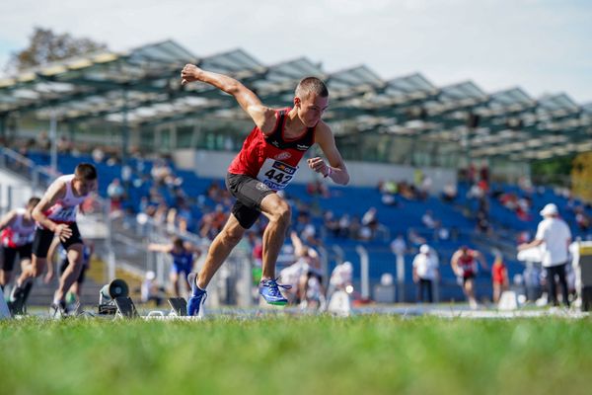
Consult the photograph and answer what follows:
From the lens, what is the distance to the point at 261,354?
511 centimetres

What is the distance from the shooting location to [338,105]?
46.3 m

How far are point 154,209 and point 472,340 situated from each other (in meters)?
28.8

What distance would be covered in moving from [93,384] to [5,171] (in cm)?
3147

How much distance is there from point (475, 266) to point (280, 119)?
21.4 metres

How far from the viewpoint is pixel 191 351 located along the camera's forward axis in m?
5.32

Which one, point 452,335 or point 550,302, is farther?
point 550,302

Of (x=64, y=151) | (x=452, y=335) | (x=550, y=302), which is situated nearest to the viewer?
(x=452, y=335)

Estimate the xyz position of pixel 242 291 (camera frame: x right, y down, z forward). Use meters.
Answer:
(-1.49, 2.61, 29.53)

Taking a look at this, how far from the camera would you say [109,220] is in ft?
97.2

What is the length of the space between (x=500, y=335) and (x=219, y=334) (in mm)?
1652

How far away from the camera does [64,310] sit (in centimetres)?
1310

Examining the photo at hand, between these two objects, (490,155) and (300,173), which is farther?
(490,155)

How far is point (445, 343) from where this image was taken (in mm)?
5500

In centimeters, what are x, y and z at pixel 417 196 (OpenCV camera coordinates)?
(621, -8, 5431)

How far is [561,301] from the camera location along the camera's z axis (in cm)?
1912

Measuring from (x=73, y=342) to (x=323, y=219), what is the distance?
3714cm

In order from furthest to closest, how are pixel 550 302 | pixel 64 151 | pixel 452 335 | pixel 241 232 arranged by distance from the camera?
pixel 64 151 → pixel 550 302 → pixel 241 232 → pixel 452 335

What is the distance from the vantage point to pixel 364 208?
48.4 metres

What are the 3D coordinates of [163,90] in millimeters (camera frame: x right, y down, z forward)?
(-4800, -3872, 38562)

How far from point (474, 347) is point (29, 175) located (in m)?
30.0

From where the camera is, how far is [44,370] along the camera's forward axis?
15.0ft

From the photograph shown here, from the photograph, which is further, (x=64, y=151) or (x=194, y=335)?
(x=64, y=151)
